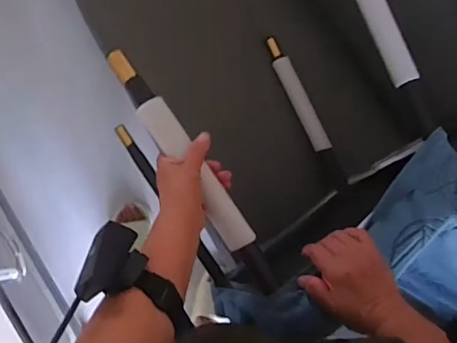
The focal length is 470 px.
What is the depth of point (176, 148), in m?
0.537
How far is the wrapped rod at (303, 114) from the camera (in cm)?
92.1
